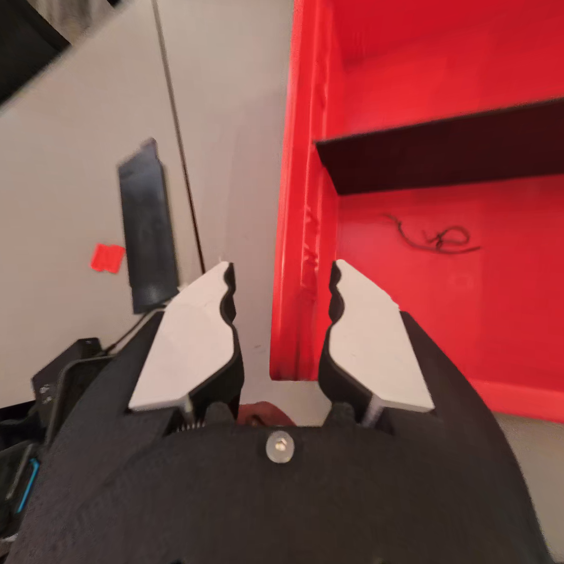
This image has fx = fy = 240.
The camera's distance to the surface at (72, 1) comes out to 179.3cm.
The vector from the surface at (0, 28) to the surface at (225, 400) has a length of 94.7cm.
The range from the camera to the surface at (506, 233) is 16.6cm.
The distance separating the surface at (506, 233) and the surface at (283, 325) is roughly 17.3cm.
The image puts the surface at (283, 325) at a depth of 12.2cm.
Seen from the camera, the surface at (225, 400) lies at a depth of 7.4cm.
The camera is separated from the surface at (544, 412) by 10.6cm.
